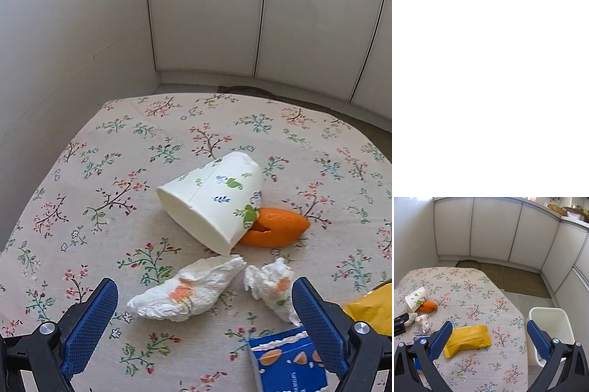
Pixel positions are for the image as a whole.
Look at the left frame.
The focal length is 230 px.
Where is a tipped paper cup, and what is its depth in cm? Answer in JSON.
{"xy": [212, 201], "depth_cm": 17.4}
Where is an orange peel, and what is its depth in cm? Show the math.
Position in the image: (275, 228)
Opposite edges: (272, 249), (277, 207)
Apparent span = sqrt((277 - 272)^2 + (249 - 207)^2) = 42 px
True span: about 3.7 cm
Distance = focal length * true span / apparent span = 230 * 3.7 / 42 = 20.3 cm
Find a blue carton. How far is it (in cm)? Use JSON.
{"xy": [291, 382], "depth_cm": 13.1}
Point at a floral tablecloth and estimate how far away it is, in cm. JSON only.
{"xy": [169, 133], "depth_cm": 27.3}
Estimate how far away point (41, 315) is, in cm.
16.6
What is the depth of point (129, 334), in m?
0.166
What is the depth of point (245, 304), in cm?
18.1
